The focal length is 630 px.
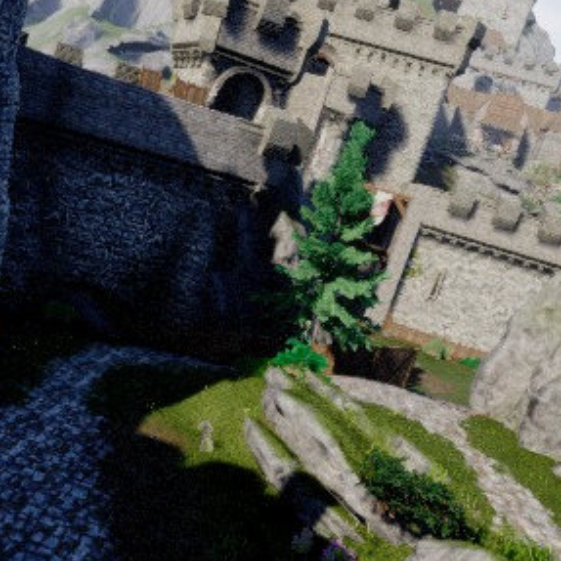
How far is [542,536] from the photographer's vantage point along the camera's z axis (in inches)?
640

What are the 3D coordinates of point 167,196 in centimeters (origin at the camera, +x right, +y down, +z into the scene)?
(-541, -395, 2845)

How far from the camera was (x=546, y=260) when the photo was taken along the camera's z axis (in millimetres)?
46606

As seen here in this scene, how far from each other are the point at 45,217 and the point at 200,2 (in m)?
14.7

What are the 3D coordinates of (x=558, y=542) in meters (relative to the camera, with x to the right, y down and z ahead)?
(6.17, 6.01, 16.20)

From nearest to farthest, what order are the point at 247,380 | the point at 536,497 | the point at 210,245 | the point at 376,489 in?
1. the point at 376,489
2. the point at 536,497
3. the point at 247,380
4. the point at 210,245

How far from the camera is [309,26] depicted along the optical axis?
32.9m

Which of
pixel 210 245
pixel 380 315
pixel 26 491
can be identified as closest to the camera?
pixel 26 491

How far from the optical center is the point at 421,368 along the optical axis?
4118 centimetres

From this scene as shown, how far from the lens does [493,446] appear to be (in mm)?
21174

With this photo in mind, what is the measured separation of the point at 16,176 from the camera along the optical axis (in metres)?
24.2

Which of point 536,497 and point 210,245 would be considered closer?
point 536,497

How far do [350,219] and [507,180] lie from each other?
60.3 m

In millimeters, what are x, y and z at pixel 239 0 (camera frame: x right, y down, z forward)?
(-2233, -14087, 31011)

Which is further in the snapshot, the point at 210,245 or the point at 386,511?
the point at 210,245

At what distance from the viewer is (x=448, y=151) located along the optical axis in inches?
3222

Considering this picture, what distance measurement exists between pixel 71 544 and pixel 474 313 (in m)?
39.2

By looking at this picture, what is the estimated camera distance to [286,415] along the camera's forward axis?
1921cm

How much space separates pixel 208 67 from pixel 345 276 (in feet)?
43.8

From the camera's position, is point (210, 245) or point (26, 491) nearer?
point (26, 491)

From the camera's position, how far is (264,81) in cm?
3318

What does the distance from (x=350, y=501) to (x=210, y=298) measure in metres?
14.7

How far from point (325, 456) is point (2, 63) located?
14733 mm
